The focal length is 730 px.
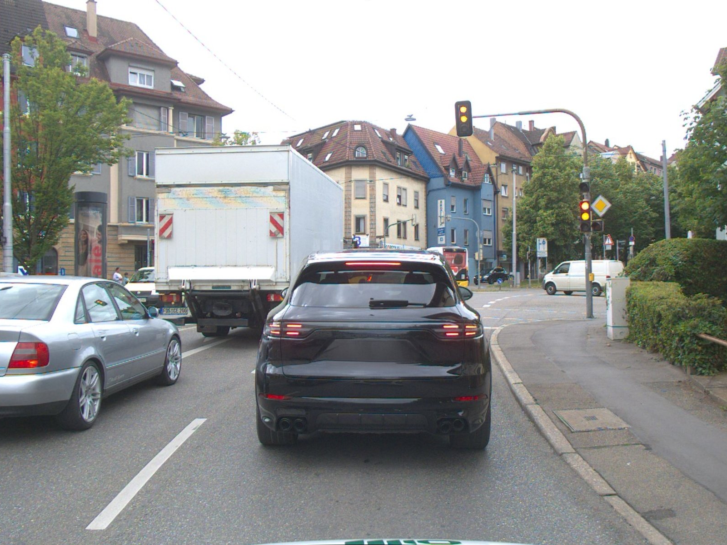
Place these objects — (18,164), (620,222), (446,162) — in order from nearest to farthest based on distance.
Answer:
(18,164) → (620,222) → (446,162)

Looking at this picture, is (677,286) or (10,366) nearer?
(10,366)

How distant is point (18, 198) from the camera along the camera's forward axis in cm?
2955

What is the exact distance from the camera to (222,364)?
37.3 feet

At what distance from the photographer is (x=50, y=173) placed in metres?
28.5

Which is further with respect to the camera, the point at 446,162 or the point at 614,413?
the point at 446,162

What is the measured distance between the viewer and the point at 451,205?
7861cm

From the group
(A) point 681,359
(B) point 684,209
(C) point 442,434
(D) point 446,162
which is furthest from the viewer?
(D) point 446,162

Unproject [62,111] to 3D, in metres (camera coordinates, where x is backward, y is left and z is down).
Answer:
(-32.47, 13.30, -6.79)

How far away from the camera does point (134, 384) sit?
7934 mm

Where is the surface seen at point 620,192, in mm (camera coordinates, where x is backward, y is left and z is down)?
(-68291, -23970, -7120)

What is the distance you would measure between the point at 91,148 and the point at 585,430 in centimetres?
2527

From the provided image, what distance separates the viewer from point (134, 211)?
52718mm

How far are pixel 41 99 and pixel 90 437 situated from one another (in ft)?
80.1

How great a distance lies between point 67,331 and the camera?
6.53 meters

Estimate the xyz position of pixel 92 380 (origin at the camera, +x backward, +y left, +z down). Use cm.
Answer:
(-690, 254, 97)

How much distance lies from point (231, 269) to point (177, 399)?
16.5 ft

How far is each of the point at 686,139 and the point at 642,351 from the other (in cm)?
708

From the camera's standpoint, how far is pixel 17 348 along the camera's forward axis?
6078 millimetres

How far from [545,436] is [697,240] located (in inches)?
445

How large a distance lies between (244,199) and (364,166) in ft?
186

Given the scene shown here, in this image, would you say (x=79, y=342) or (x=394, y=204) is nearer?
(x=79, y=342)

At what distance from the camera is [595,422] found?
6.90 metres
